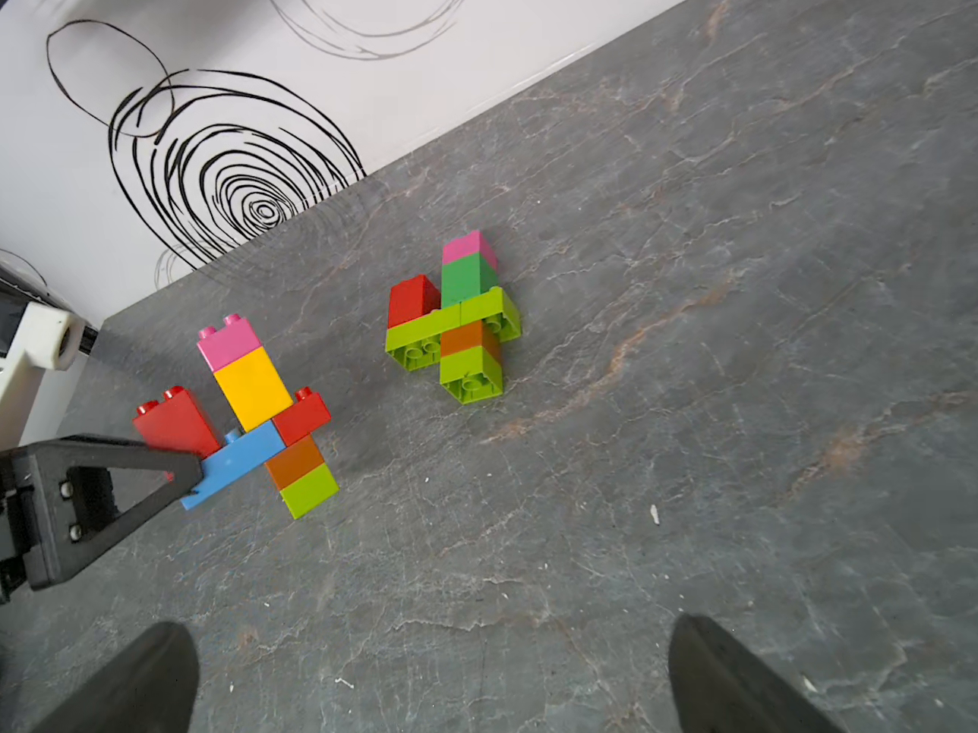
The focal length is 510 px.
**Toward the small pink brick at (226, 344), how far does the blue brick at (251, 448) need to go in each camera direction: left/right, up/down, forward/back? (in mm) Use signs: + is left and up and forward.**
18, 57, 8

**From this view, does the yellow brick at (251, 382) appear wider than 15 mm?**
yes

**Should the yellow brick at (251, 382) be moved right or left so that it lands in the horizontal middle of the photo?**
right

